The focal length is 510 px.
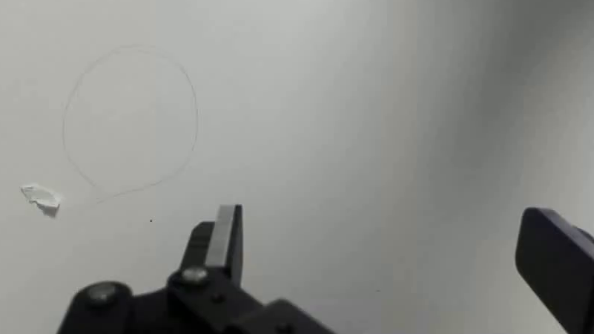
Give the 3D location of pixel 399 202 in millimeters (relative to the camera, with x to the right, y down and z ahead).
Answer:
(71, 25, 356)

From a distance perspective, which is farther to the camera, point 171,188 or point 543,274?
point 171,188

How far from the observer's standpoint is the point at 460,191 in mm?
362

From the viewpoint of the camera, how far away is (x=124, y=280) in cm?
33.9

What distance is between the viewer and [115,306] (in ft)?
0.337

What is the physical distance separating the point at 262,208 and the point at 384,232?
89 millimetres

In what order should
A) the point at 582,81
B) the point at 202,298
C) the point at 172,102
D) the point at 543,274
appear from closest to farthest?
the point at 202,298 < the point at 543,274 < the point at 172,102 < the point at 582,81

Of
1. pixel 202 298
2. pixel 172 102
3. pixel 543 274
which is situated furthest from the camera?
pixel 172 102

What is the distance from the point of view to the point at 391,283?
369 mm

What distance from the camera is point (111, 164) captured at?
0.321 meters

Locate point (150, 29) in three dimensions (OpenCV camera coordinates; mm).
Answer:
(-90, -84, 307)

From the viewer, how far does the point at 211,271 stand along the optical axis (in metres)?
0.117

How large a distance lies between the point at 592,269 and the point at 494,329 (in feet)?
0.958

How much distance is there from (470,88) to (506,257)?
5.06 inches

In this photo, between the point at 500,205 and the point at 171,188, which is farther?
the point at 500,205

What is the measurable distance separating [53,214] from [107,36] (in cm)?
11.9

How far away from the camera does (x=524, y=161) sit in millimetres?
364

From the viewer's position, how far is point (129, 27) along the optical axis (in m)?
0.305

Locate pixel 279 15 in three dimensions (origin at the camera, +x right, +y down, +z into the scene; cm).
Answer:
(-1.1, -9.5, 31.6)

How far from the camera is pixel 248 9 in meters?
0.313

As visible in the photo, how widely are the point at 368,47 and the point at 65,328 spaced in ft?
0.896

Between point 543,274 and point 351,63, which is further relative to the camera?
point 351,63

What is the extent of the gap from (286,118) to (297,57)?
0.040 m
